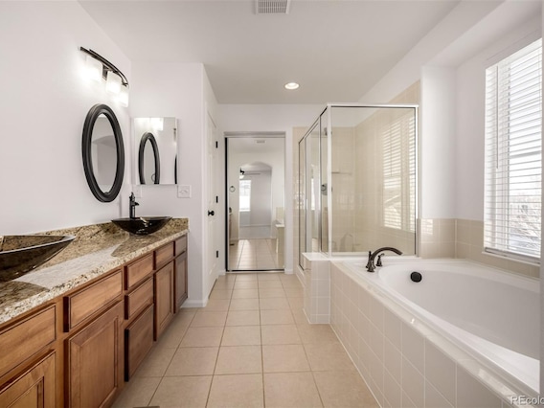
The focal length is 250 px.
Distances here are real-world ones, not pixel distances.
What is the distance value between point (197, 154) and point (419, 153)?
207 cm

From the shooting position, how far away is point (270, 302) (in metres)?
2.72

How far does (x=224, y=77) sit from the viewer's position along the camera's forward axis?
9.30 ft

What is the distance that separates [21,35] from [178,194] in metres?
1.51

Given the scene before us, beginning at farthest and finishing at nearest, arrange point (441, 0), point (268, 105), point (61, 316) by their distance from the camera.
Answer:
point (268, 105) → point (441, 0) → point (61, 316)

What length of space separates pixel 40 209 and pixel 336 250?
7.29 ft

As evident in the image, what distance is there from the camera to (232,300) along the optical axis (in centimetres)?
277

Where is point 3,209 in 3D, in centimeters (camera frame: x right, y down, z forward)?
(-132, 3, 122)

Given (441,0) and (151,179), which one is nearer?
(441,0)

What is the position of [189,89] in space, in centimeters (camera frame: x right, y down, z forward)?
(-83, -115, 253)

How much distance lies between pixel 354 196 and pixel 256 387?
2.02 m

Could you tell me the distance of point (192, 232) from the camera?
101 inches

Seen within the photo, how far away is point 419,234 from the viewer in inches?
90.1

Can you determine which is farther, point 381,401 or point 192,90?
point 192,90

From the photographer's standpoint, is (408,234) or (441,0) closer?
(441,0)

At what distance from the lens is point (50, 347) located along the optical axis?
2.78 ft

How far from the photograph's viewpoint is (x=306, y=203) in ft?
11.4

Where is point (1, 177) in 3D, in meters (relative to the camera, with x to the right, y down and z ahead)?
(-1.32, -0.13, 1.21)

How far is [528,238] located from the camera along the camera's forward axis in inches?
64.5

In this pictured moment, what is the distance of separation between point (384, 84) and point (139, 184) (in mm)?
2815

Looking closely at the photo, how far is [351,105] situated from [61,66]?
7.42 ft

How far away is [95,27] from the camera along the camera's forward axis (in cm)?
193

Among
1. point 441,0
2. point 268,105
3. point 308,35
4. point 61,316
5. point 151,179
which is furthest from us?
point 268,105
